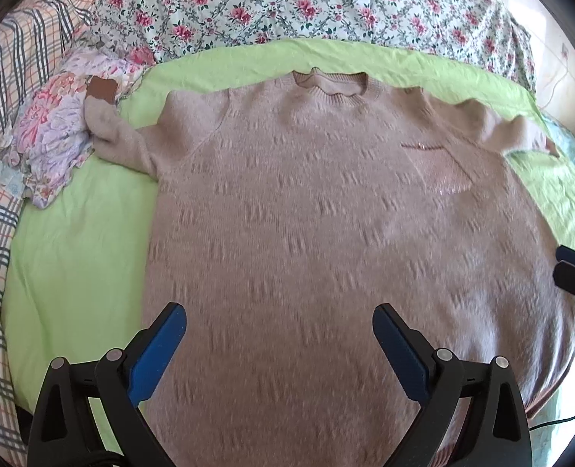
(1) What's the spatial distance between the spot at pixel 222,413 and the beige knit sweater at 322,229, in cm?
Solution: 16.3 cm.
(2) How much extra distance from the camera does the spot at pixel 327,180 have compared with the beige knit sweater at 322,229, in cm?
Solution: 3.4 cm.
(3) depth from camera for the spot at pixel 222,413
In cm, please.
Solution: 12.0 cm.
